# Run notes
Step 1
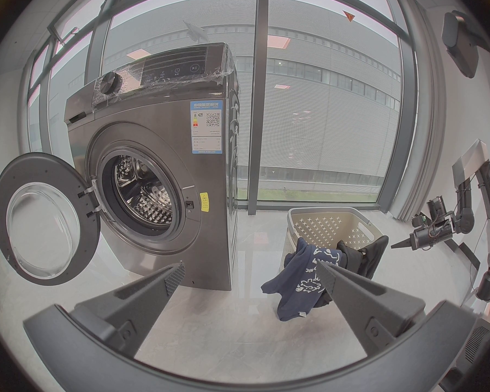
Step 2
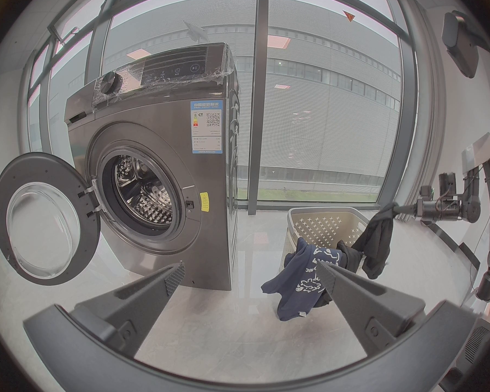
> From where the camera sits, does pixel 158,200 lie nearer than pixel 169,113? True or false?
False.
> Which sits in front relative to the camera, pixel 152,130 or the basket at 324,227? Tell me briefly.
Going with pixel 152,130.
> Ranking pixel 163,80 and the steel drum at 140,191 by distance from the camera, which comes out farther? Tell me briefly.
Probably the steel drum at 140,191.
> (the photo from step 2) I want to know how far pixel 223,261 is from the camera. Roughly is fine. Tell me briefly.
Close to 45 cm.
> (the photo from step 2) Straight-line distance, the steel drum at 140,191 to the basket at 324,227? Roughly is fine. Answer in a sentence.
The distance is about 96 cm.
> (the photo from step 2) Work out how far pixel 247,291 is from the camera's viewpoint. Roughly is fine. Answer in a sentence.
I'd say 58 cm.
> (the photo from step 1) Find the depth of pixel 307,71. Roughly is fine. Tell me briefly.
Around 74 cm.
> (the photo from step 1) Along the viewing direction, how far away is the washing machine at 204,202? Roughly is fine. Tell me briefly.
Close to 35 cm.
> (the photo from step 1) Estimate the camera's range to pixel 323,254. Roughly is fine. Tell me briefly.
Somewhere near 34 cm.
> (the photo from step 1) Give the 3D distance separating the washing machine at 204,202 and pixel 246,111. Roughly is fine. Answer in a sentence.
The distance is about 78 cm.
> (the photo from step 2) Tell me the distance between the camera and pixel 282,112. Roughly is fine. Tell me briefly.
Depth: 91 cm.
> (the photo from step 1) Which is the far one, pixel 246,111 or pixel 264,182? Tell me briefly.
Looks like pixel 264,182.
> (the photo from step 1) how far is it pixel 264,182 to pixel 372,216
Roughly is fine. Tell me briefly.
Somewhere around 116 cm.
